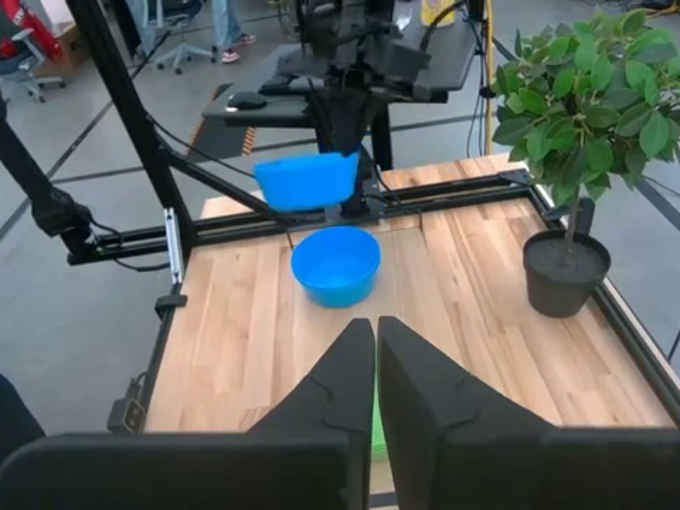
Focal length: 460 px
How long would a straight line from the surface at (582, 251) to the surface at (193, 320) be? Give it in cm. 65.8 cm
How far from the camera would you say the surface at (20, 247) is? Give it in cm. 257.5 cm
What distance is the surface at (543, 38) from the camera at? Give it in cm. 51.5 cm
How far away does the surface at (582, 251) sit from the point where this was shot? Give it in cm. 70.2 cm
